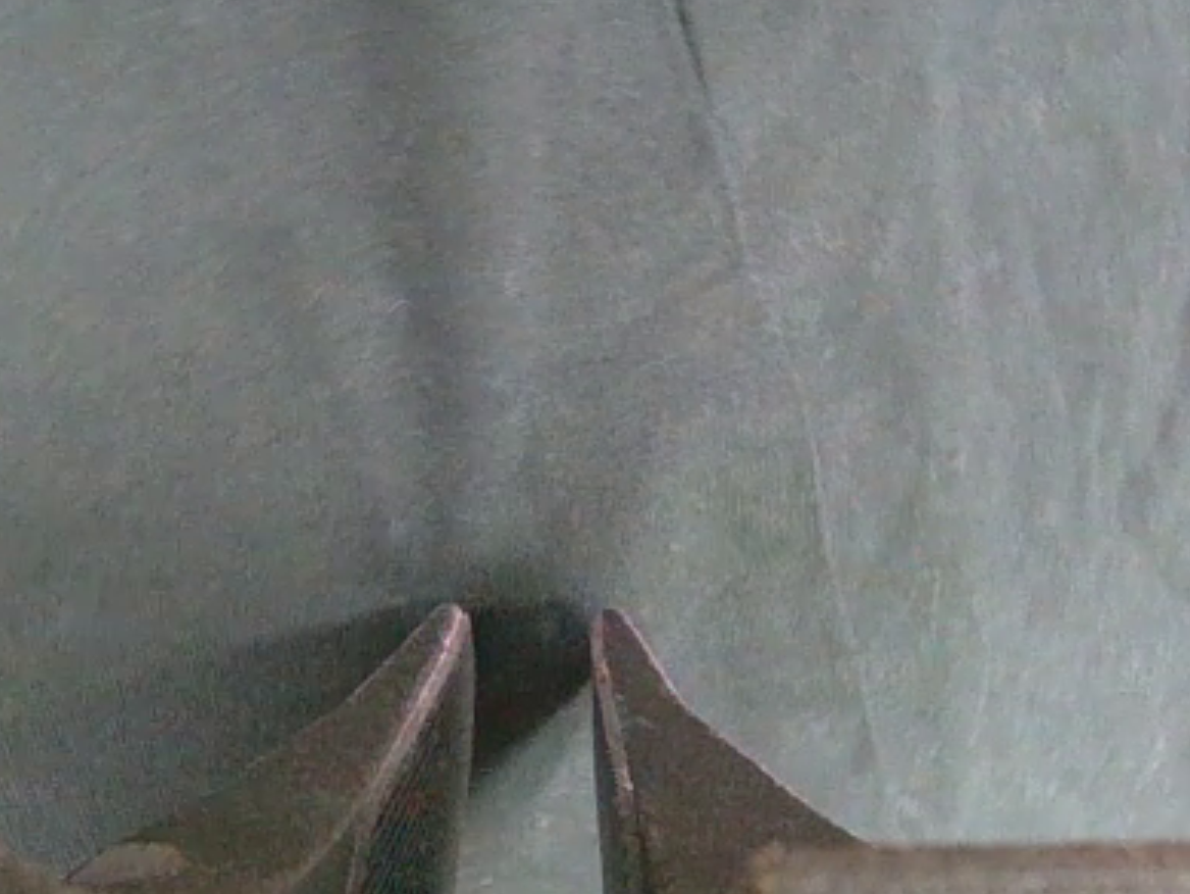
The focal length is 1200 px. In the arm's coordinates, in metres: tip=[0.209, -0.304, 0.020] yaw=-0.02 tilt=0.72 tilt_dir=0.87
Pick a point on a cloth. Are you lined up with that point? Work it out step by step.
Cloth: at (215, 203)
Going straight down, the gripper lands at: (506, 623)
Error right in the picture ≈ -0.030 m
Error up in the picture ≈ 0.054 m
Picture right, in the arm's axes = (cos(yaw), sin(yaw)) = (cos(-0.02), sin(-0.02)) = (1.000, -0.020)
Picture up, in the arm's axes = (-sin(yaw), cos(yaw)) = (0.020, 1.000)
Move = error right × picture right + error up × picture up = -0.030 × (1.000, -0.020) + 0.054 × (0.020, 1.000) = (-0.029, 0.055) m
Target = tip + move = (0.209, -0.304) + (-0.029, 0.055) = (0.180, -0.249) m
Distance to move = √((-0.029)² + 0.055²) = 0.062 m
Lined up (within 0.02 m)? 0.062 ≥ 0.02, so no
